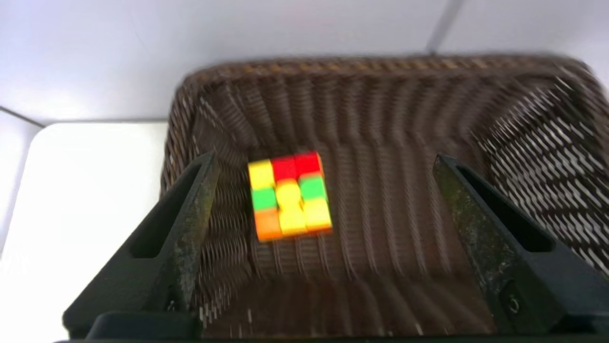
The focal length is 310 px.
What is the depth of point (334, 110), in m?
0.262
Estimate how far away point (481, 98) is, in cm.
24.7
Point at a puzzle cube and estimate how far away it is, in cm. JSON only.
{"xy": [290, 206], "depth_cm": 23.0}
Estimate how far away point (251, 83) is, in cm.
23.1
